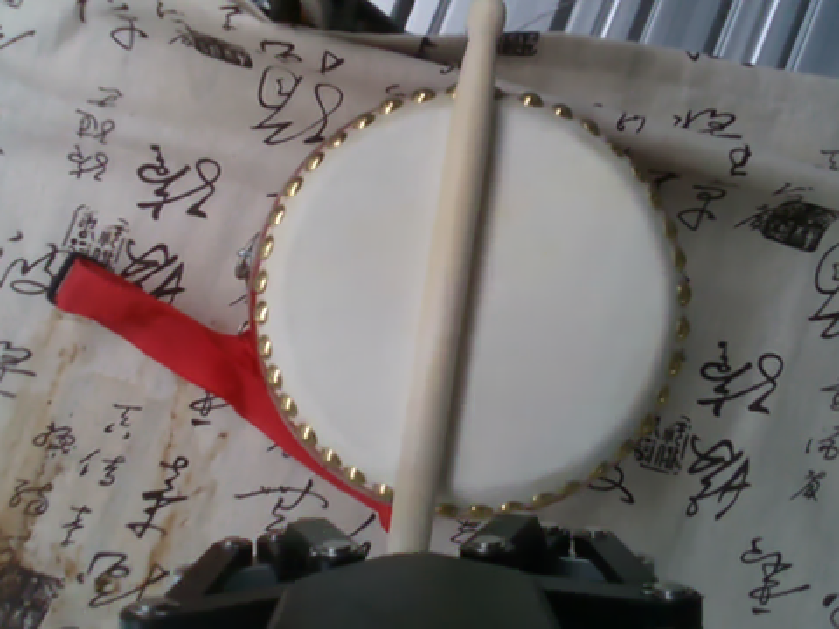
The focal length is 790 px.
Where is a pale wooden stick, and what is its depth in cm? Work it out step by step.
Location: (469, 130)
Edges: (427, 273), (469, 279)
Size in the image = sqrt((469 - 427)**2 + (279 - 273)**2) = 42 px
Physical size ~ 1.5 cm
Depth = focal length * physical size / size in the image = 790 * 1.5 / 42 = 28.2 cm
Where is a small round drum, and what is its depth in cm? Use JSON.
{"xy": [579, 329], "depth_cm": 28.8}
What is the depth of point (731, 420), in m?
0.405
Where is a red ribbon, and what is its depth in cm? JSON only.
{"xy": [208, 357], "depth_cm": 38.7}
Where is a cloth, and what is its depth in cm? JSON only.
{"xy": [93, 128], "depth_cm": 39.4}
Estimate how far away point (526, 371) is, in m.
0.287
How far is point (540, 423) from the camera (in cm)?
28.7
